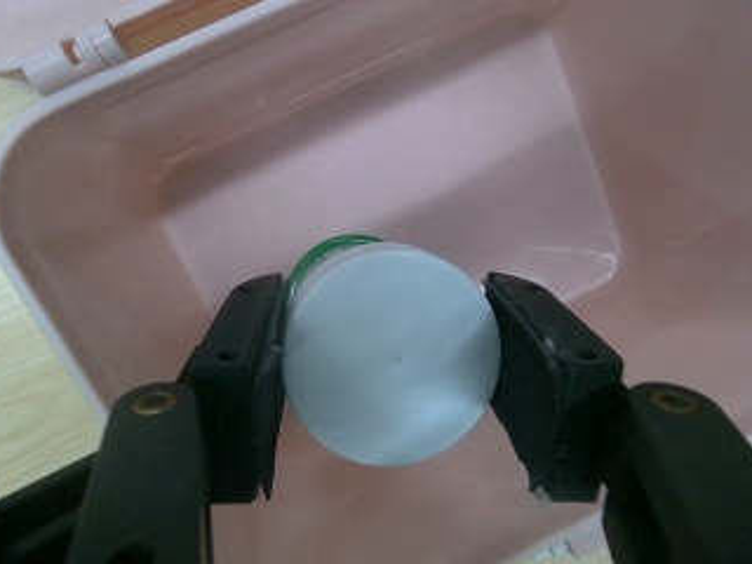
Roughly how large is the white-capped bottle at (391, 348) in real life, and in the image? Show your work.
Physical size ≈ 4.0 cm
Opposite edges: (380, 463), (402, 246)
Size in pixels = √((402 - 380)² + (463 - 246)²) = 218 px
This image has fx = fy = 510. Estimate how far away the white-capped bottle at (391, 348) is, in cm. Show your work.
Distance = focal length × physical size / size in pixels = 510 × 4.0 / 218 = 9.4 cm
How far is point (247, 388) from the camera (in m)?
0.07
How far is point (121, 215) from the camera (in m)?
0.19
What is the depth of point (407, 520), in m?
0.18
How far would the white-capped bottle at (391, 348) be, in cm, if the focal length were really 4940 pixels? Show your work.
Distance = focal length × physical size / size in pixels = 4940 × 4.0 / 218 = 90.6 cm
